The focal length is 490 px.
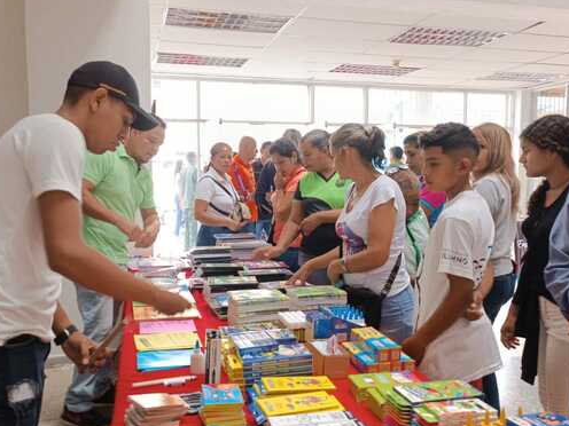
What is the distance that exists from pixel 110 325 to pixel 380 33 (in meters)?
4.37

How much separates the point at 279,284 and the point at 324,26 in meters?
3.77

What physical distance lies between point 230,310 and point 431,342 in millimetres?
758

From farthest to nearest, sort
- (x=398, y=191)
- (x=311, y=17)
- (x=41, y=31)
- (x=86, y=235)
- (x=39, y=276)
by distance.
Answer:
(x=311, y=17), (x=41, y=31), (x=86, y=235), (x=398, y=191), (x=39, y=276)

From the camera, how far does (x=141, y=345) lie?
1747 mm

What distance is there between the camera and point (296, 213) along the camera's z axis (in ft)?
9.63

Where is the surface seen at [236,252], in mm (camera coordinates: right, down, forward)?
(-307, 254, 3155)

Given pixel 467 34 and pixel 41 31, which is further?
pixel 467 34

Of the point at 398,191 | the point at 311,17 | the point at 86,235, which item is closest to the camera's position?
the point at 398,191

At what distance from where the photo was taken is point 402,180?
9.30ft

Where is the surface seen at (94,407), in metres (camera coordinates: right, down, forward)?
(-1.02, 1.04, 2.60)

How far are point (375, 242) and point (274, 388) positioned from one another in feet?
2.81

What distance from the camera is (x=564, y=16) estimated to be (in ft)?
16.2

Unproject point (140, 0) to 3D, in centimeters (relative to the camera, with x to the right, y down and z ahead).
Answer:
(-102, -150, 343)

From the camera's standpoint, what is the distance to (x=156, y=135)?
2.80 metres

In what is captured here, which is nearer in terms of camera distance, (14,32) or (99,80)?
(99,80)

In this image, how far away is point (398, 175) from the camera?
9.43ft

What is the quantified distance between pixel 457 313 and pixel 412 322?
0.67 meters

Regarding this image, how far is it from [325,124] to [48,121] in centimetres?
788

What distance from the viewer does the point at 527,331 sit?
2216 millimetres

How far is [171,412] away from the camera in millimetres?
1203

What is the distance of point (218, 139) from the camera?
842cm

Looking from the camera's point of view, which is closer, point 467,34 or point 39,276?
point 39,276
